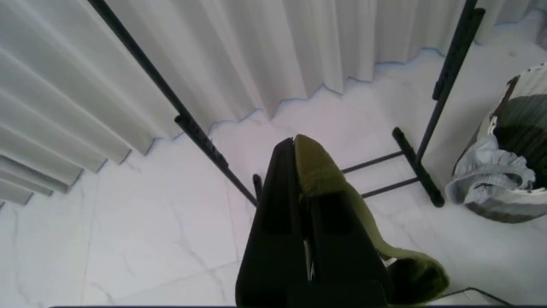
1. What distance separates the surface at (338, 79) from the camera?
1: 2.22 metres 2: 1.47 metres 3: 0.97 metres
2
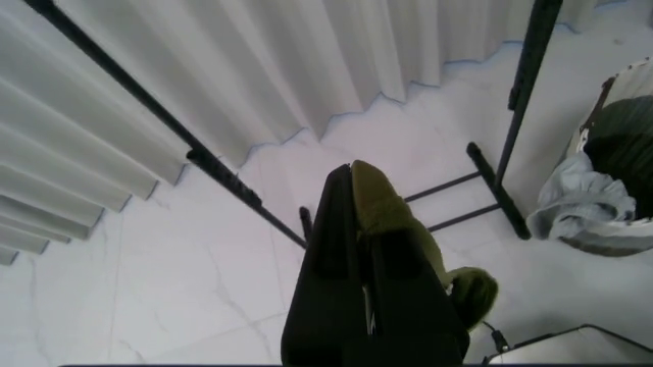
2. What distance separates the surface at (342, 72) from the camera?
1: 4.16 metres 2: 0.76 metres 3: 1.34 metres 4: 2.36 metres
3
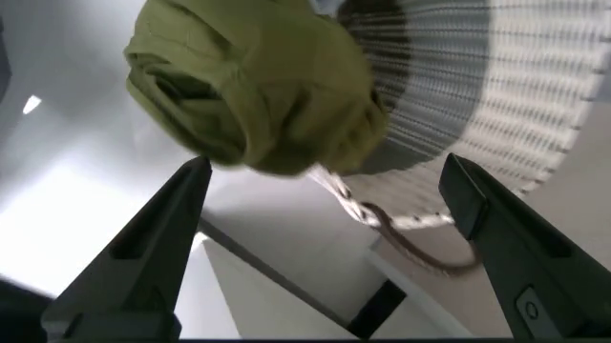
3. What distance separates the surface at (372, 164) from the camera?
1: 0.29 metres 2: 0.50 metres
2
